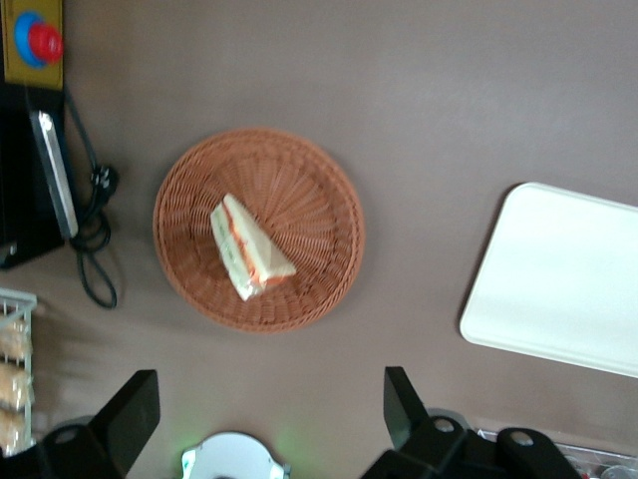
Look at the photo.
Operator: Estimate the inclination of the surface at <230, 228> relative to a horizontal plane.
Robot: ~45 deg.
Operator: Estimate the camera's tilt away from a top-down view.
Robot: ~16 deg.
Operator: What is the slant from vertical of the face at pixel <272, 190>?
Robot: ~88 deg.
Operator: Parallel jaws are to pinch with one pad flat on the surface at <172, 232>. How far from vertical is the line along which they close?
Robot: ~61 deg.
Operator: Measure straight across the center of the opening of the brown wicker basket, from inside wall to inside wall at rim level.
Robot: ~27.3 cm.
